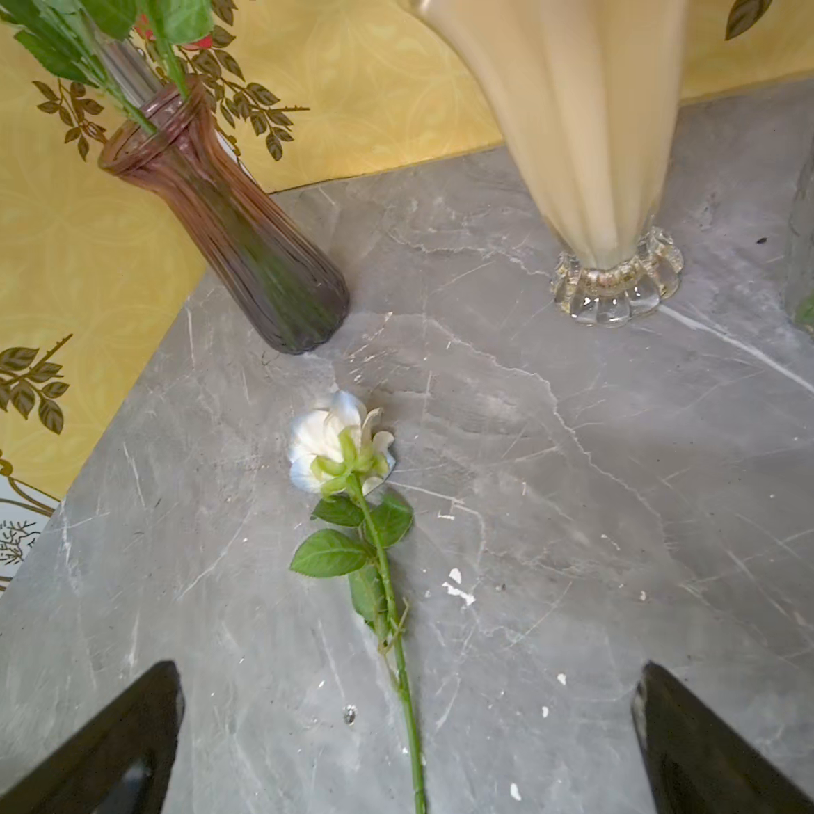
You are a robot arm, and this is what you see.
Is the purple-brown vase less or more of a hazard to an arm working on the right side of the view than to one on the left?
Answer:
Less.
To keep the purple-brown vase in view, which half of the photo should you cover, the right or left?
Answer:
Right.
